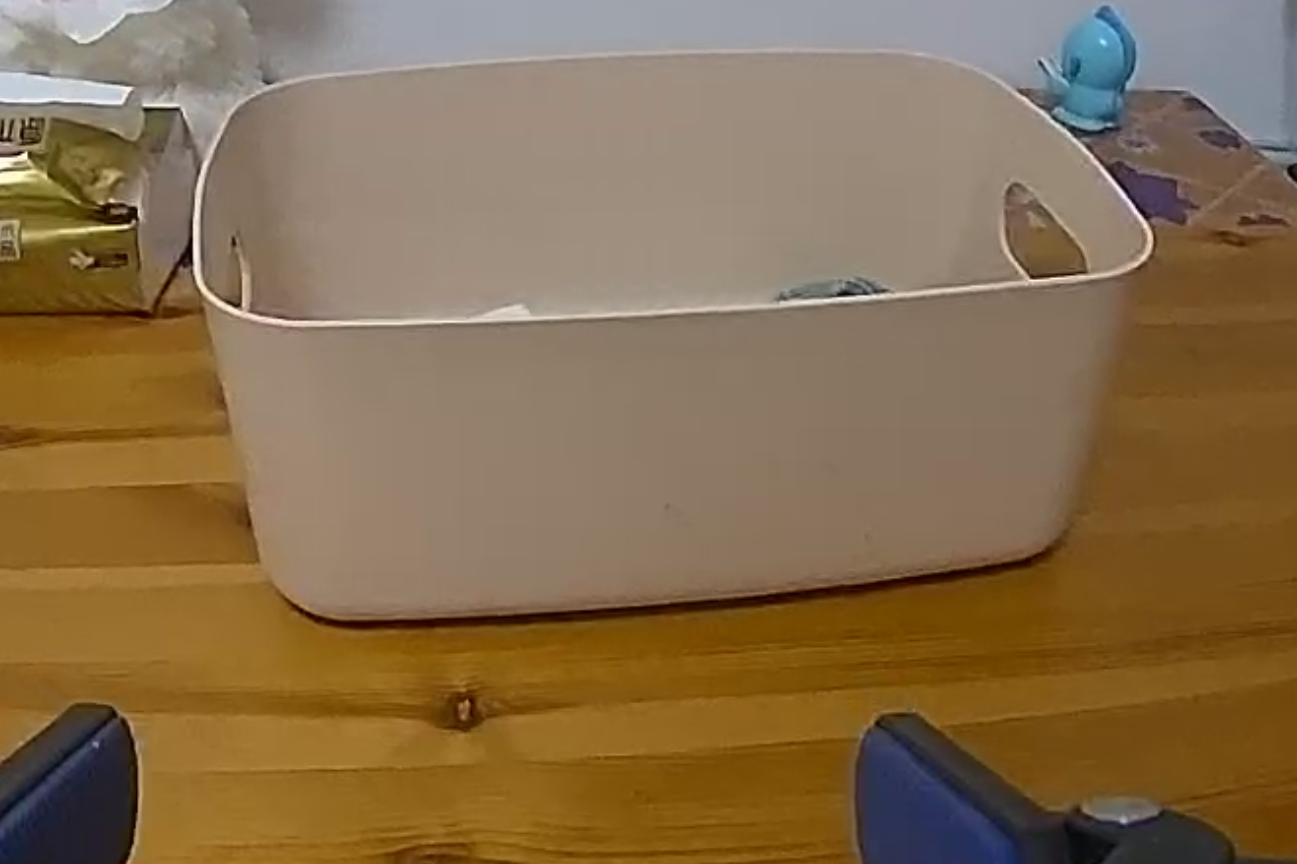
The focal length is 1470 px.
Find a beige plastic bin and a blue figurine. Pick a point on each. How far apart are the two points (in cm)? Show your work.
Beige plastic bin: at (656, 433), depth ≈ 40.5 cm
Blue figurine: at (1093, 60), depth ≈ 77.4 cm
Offset across the image ≈ 35.1 cm
Depth offset = 77.4 - 40.5 = 36.9 cm
Total distance = √(offset across the image² + depth offset²) = √(35.1² + 36.9²) = 50.9 cm
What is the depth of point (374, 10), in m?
0.815
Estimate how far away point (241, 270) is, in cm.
52.1
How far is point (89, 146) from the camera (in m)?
0.630
